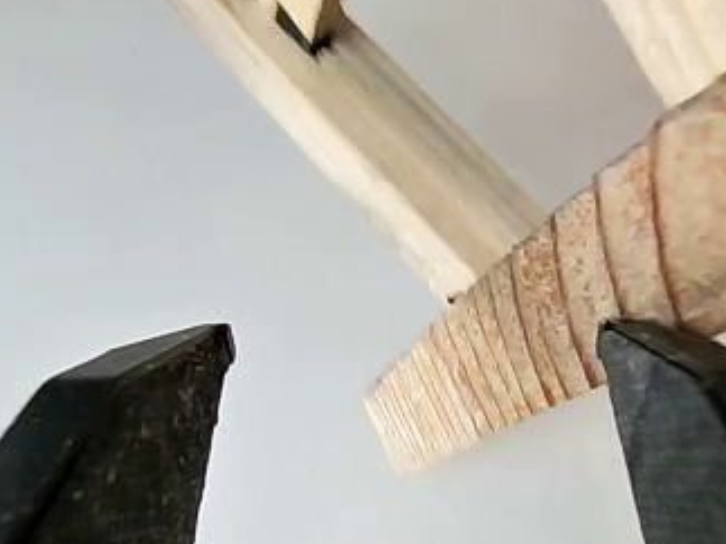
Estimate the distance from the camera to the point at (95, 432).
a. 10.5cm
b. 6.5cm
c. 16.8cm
b
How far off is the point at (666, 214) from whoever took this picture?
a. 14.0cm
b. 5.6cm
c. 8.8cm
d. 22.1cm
c
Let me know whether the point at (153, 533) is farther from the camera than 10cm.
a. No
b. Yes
a
